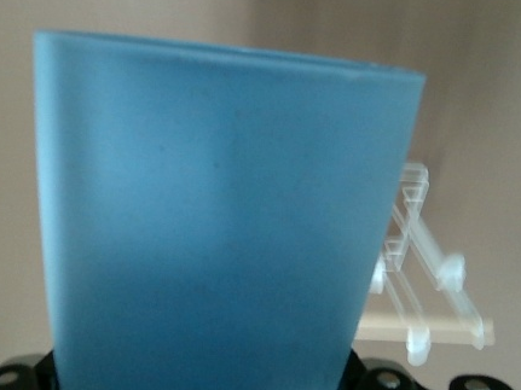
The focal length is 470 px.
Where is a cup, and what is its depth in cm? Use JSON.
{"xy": [226, 236], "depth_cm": 9.2}
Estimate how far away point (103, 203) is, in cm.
9.0
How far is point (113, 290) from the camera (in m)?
0.096
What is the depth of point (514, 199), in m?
0.555
